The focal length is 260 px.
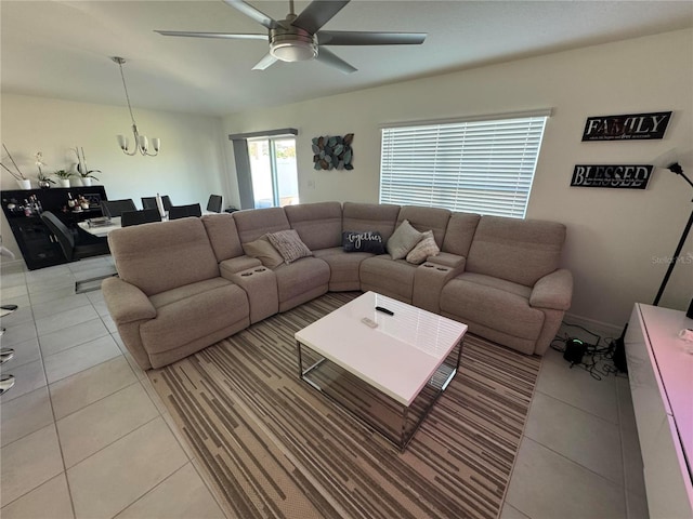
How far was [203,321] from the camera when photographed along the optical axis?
2117 millimetres

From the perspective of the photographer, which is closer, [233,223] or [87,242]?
[233,223]

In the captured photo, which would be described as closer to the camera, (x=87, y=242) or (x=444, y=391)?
(x=444, y=391)

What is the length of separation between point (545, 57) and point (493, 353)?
8.56ft

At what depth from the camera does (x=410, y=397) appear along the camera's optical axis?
4.15 feet

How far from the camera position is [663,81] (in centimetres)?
193

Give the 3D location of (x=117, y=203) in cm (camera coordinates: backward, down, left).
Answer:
(-390, -83, 339)

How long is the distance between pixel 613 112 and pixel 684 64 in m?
0.40

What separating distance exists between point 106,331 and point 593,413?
394 centimetres

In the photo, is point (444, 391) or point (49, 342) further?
point (49, 342)

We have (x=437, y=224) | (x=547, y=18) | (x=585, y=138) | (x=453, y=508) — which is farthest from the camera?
(x=437, y=224)

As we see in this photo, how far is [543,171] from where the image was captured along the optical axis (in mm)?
2523

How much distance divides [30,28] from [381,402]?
385 centimetres

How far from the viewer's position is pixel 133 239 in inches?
87.7

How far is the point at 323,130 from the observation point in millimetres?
4074

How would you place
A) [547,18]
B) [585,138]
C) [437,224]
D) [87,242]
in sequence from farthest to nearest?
[87,242] > [437,224] > [585,138] > [547,18]

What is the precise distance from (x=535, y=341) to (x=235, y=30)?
3.46 m

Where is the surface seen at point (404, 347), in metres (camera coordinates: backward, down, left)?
(-1.63, 0.55, -0.36)

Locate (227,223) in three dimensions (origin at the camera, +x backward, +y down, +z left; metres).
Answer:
(-2.82, -0.39, 1.27)

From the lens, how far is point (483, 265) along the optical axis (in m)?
2.68

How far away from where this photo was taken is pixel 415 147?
3295 mm

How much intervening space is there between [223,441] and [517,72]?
3736mm

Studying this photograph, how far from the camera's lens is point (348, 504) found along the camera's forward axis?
48.2 inches
